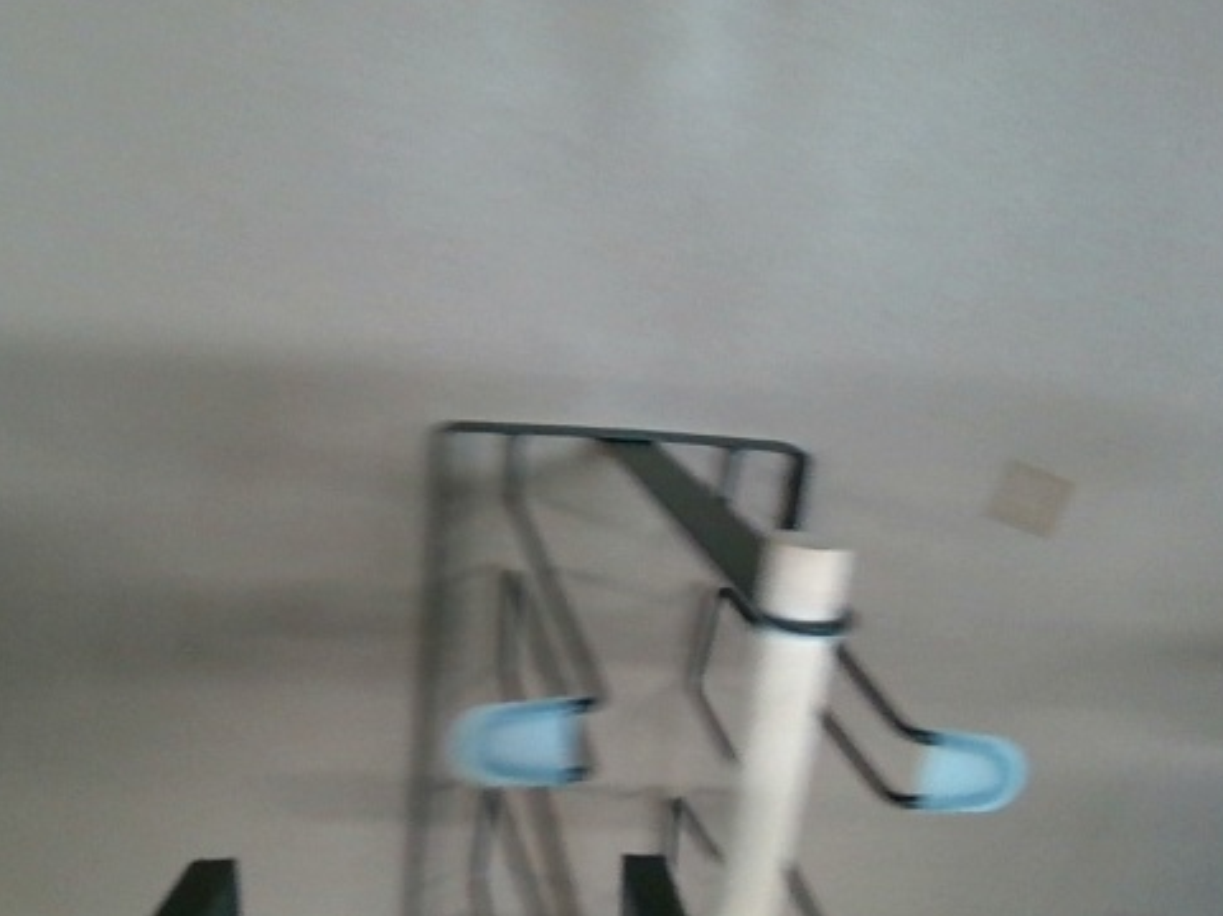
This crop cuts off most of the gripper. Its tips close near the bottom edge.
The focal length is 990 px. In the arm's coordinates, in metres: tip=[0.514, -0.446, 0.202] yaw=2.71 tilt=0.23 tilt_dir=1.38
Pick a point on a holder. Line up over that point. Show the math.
Holder: pixel (481, 670)
Where the gripper would land: (433, 527)
Gap right in the image: about 0.017 m
Gap up in the image: about -0.058 m
Image right, in the arm's axes = (cos(yaw), sin(yaw)) = (cos(2.71), sin(2.71)) = (-0.908, 0.418)
Image up, in the arm's axes = (-sin(yaw), cos(yaw)) = (-0.418, -0.908)
Move = gap right * image right + gap up * image up = 0.017 * (-0.908, 0.418) + (-0.058) * (-0.418, -0.908) = (0.009, 0.060) m
Target = tip + move = (0.514, -0.446) + (0.009, 0.060) = (0.523, -0.386) m
Length of the move = sqrt(0.009^2 + 0.060^2) = 0.061 m
Lined up to begin with (within 0.02 m)? 0.061 >= 0.02, so no
